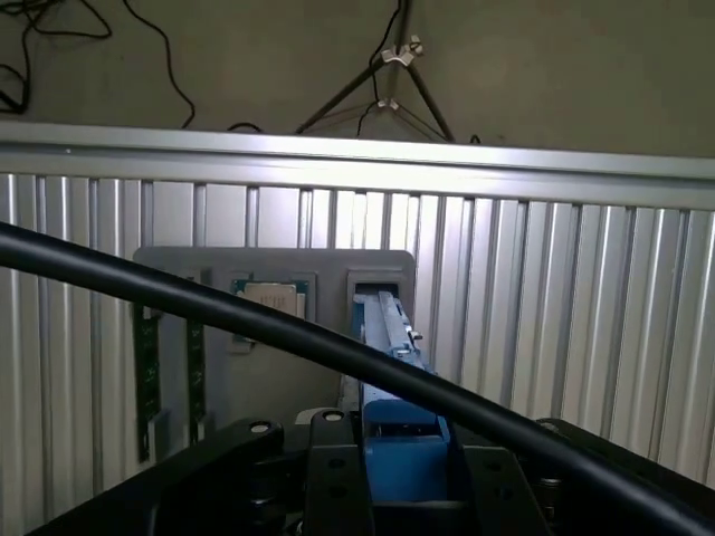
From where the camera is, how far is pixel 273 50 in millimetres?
1156

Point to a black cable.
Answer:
[169, 294]

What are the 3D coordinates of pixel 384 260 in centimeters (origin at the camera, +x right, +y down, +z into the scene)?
(2.0, -0.9, 31.9)

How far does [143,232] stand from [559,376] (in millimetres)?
334

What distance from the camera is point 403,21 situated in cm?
65.3

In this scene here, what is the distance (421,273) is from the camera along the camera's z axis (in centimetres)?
33.0

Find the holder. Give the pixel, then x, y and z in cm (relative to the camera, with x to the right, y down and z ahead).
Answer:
(279, 269), at (-5.5, -0.2, 31.6)

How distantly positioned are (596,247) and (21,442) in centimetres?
47.0

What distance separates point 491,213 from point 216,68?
3.519ft

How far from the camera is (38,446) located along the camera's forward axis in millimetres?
343

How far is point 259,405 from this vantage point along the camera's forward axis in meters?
0.330

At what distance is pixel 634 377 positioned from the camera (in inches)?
13.22

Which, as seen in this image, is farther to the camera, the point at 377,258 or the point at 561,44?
the point at 561,44

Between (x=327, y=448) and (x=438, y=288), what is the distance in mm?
248

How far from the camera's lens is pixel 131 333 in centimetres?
33.5

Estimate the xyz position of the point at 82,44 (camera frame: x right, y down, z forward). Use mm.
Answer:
(-720, -600, 1138)

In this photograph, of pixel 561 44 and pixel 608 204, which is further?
pixel 561 44

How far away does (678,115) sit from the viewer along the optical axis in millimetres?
1192
